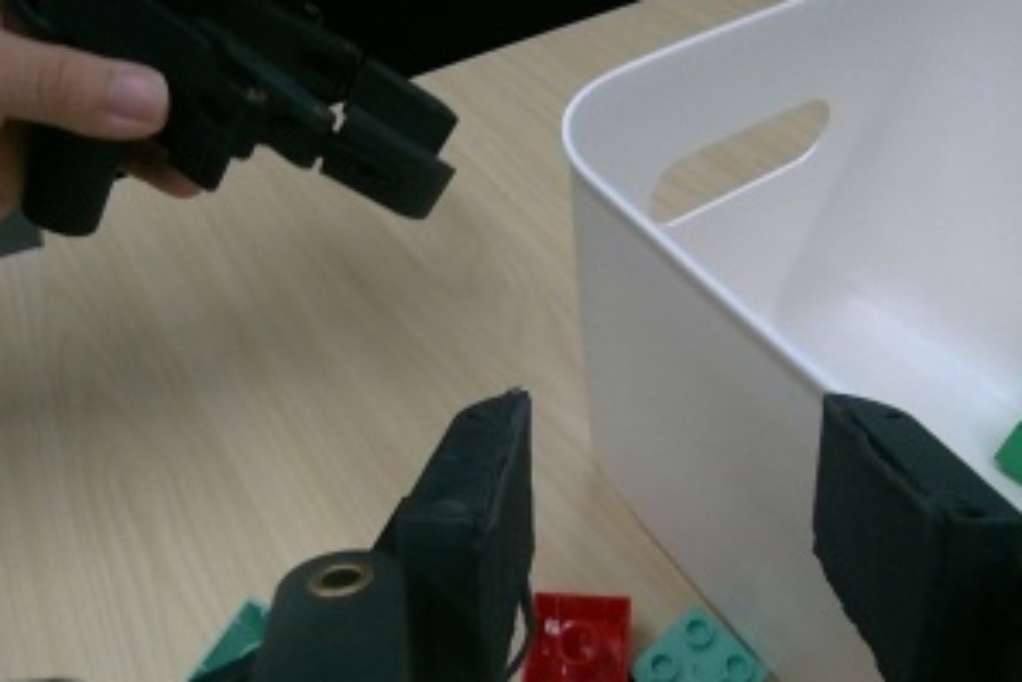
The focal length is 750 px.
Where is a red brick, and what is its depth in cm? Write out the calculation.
Pixel: (574, 646)
Edges: (529, 651), (629, 651)
Apparent size = 629 − 529 = 100 px
True size ≈ 3.1 cm
Distance = focal length × true size / apparent size = 750 × 3.1 / 100 = 23.2 cm
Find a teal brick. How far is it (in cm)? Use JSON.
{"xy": [701, 670], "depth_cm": 22.8}
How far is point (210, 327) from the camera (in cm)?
34.4
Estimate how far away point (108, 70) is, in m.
0.203
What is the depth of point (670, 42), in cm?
51.4
